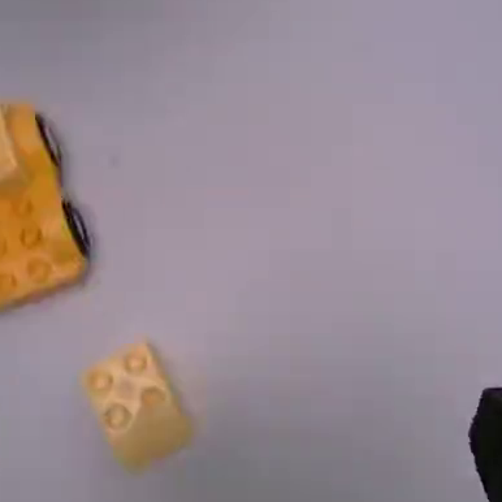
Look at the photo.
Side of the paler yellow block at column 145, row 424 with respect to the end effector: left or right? left
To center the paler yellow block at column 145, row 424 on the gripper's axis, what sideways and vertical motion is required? 0.038 m left; 0.097 m down
